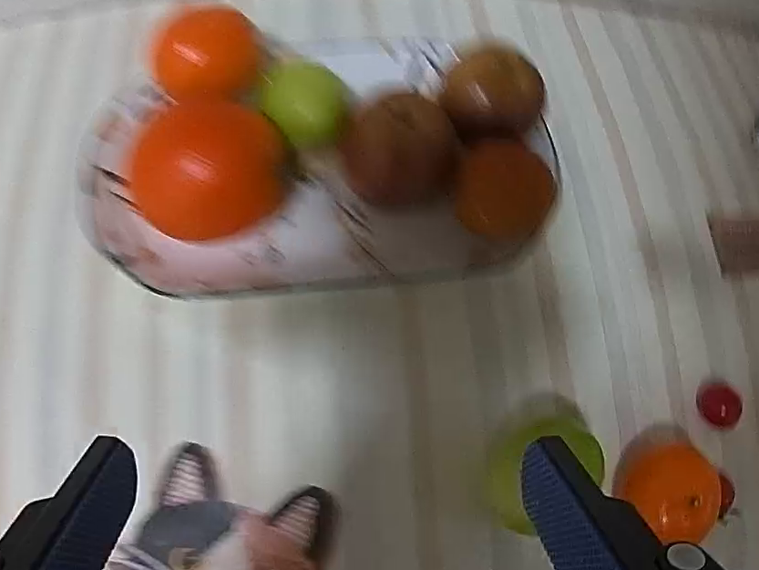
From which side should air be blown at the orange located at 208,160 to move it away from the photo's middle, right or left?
Right.
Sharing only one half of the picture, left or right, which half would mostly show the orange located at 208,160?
Left.
